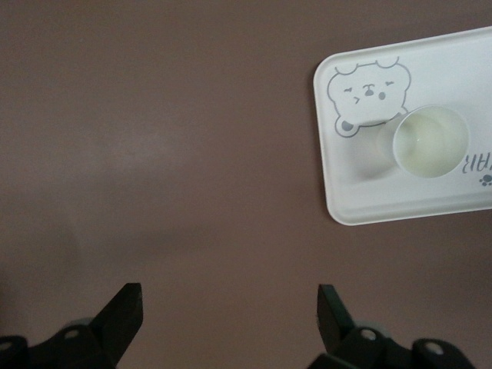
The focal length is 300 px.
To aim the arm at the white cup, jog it 9.4 in right and 4.1 in up.
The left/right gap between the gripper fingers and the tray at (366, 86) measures 6.3 in right.
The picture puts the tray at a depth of 14.7 in.
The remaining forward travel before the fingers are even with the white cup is 8.9 in.
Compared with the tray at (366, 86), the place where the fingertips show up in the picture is lower.
